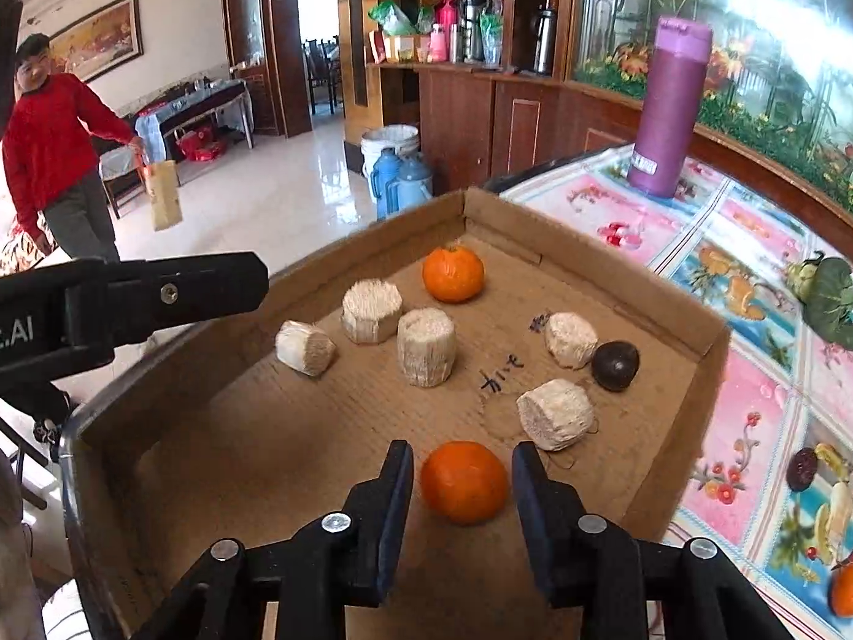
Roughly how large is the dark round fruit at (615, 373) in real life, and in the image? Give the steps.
Actual span ≈ 2.6 cm
Edges: (615, 340), (615, 392)
Span in pixels = 392 - 340 = 52 px
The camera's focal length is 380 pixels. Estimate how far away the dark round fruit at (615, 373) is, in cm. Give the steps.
Depth = focal length · actual span / span in pixels = 380 · 2.6 / 52 = 19.0 cm
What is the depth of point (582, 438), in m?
0.167
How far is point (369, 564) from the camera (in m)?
0.064
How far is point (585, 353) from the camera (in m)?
0.185
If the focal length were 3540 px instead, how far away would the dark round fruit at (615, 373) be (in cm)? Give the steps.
Depth = focal length · actual span / span in pixels = 3540 · 2.6 / 52 = 177.0 cm
